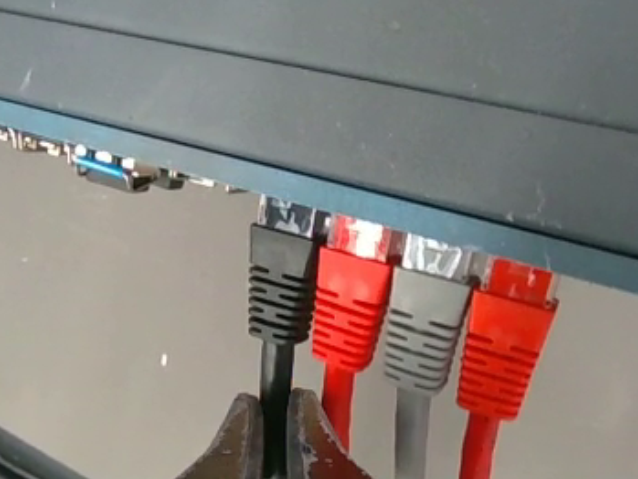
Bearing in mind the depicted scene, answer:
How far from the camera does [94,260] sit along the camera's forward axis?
0.511 meters

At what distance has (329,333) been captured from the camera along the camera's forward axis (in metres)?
0.133

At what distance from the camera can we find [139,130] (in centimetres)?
13.0

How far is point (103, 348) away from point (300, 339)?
1.345ft

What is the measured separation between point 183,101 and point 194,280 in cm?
36.2

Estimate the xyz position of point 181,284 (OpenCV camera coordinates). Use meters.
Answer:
(-0.093, 0.031, 0.482)

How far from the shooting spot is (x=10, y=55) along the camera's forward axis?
0.450 ft

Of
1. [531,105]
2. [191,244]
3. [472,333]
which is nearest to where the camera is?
[531,105]

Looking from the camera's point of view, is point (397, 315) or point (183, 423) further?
point (183, 423)

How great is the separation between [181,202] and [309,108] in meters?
0.372

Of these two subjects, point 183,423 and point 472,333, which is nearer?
point 472,333

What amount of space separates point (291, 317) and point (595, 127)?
64mm

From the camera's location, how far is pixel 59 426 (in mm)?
538

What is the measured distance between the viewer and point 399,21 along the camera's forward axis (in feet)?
0.357

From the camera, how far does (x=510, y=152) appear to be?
0.105 m

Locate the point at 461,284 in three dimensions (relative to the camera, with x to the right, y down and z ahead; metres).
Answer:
(0.024, 0.008, 0.122)

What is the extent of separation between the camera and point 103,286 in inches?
20.08

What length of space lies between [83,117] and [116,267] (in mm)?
386

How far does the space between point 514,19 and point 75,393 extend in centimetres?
49.8

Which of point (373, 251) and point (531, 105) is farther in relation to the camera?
point (373, 251)

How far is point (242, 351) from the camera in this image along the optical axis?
467 millimetres

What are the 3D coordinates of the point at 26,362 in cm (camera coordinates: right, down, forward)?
(-22.9, 9.6, 54.6)

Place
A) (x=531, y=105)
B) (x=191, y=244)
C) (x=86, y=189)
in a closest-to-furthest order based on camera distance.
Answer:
1. (x=531, y=105)
2. (x=191, y=244)
3. (x=86, y=189)
